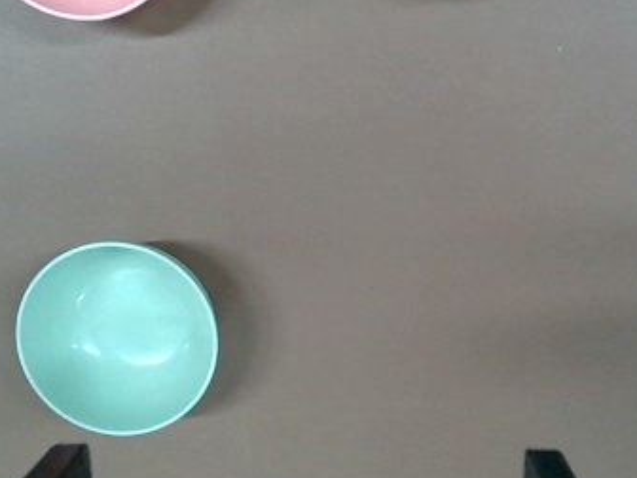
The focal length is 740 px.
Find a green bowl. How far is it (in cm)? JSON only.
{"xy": [116, 319], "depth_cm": 53.5}
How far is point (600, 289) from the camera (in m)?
0.534
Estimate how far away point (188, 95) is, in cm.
51.3
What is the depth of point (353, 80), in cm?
51.1
